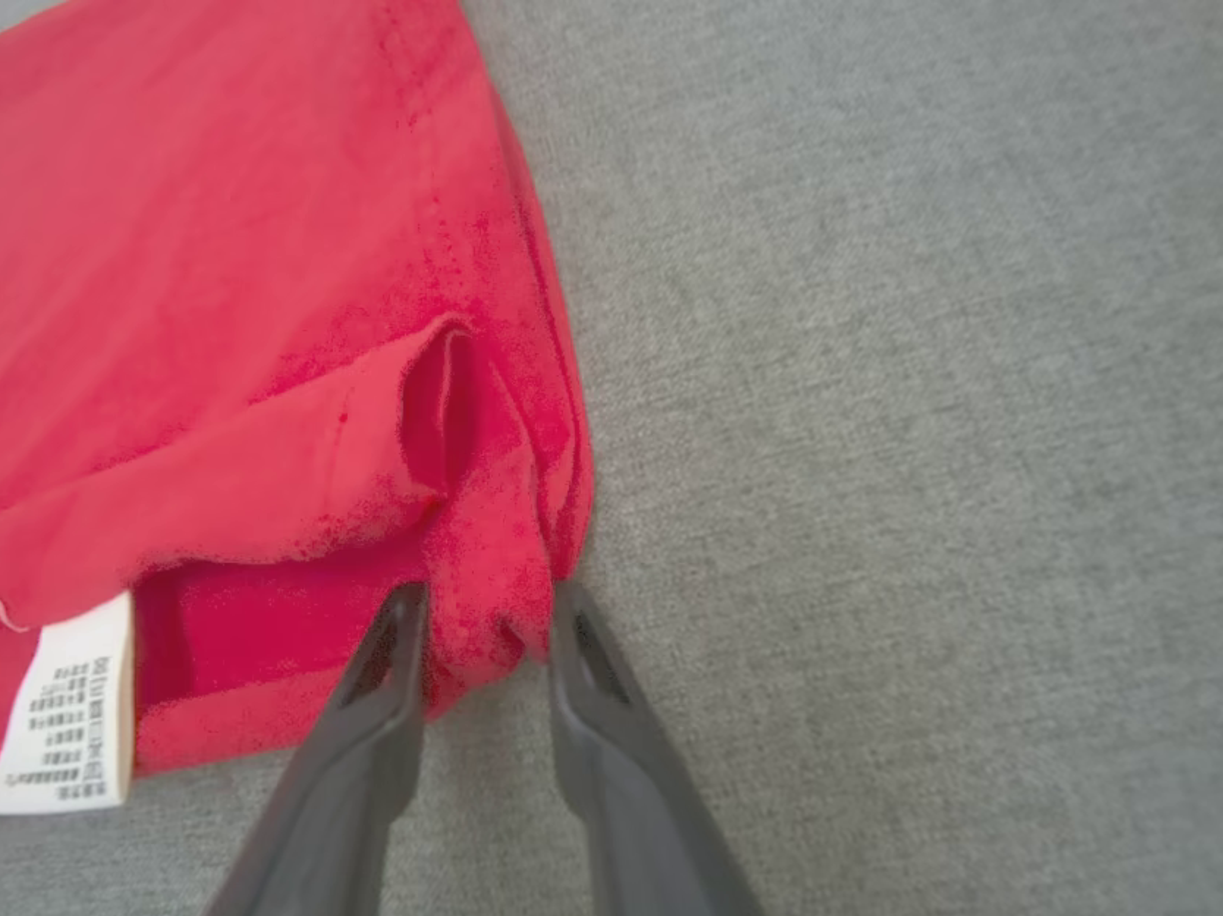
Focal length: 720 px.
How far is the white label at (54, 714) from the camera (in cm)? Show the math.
True span ≈ 3.2 cm
Edge pixels: (54, 625), (54, 814)
Span in pixels = 814 − 625 = 189 px
Distance = focal length × true span ÷ span in pixels = 720 × 3.2 ÷ 189 = 12.2 cm
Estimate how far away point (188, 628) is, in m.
0.129
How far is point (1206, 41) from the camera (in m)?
0.098
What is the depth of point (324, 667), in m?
0.118
